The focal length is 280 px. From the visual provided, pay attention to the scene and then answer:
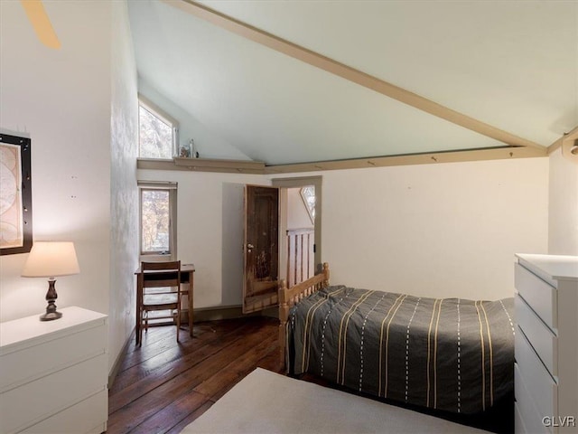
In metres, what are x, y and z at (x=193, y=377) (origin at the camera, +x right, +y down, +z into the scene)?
(-0.87, 1.47, 2.56)

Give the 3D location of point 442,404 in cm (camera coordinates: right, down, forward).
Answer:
(110, 135, 201)

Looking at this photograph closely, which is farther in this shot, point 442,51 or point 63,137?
point 63,137

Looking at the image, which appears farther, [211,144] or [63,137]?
[211,144]

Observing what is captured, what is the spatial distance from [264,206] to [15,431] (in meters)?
3.12

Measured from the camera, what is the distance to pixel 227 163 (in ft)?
13.5

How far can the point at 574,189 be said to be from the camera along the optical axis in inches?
82.4

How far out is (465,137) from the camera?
2811 millimetres

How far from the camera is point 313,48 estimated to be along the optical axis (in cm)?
221

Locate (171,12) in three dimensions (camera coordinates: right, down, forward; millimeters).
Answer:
(-1133, -1966, 2680)

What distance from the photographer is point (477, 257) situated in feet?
9.47

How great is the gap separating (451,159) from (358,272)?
1670mm

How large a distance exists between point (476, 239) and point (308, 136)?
2175 millimetres

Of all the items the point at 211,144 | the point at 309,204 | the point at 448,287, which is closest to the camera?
the point at 448,287

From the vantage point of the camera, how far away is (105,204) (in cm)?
232

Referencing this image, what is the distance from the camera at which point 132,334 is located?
11.3 ft

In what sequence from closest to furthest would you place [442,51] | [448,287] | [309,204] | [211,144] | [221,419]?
[442,51], [221,419], [448,287], [211,144], [309,204]

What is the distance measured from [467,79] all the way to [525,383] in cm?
188

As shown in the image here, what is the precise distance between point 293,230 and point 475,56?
133 inches

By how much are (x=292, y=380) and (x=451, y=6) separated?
9.41 feet

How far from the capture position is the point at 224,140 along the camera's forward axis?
428cm

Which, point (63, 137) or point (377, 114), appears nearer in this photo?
point (63, 137)

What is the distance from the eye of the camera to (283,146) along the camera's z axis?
3.80 meters
